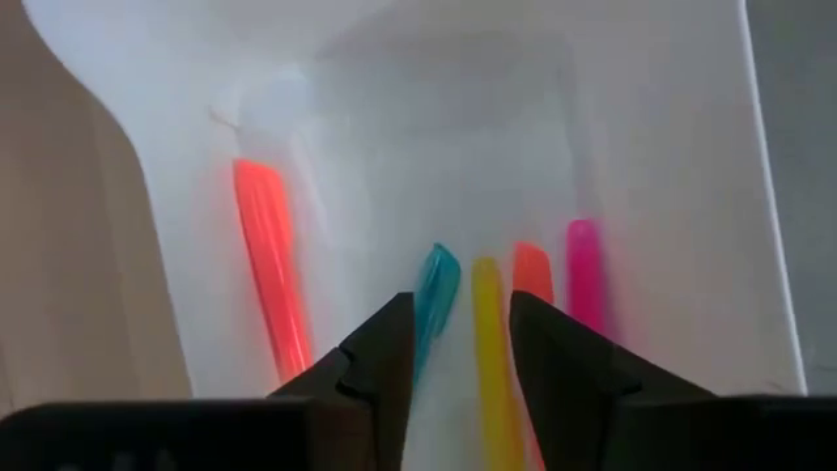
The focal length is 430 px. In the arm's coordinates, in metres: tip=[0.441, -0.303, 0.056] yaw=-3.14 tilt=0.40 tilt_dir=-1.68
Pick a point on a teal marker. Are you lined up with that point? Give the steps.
Teal marker: at (436, 291)
Going straight down, the gripper lands at: (448, 292)
Offset right in the picture ≈ -0.004 m
Offset up in the picture ≈ 0.000 m
Picture right, in the arm's axes = (cos(yaw), sin(yaw)) = (cos(-3.14), sin(-3.14)) = (-1.000, -0.002)
Picture up, in the arm's axes = (-sin(yaw), cos(yaw)) = (0.002, -1.000)
Move = offset right × picture right + offset up × picture up = -0.004 × (-1.000, -0.002) + 0.000 × (0.002, -1.000) = (0.004, 0.000) m
Target = tip + move = (0.441, -0.303) + (0.004, 0.000) = (0.445, -0.303) m
Distance to move = √(0.004² + 0.000²) = 0.004 m
Lined up (within 0.02 m)? 0.004 < 0.02, so yes
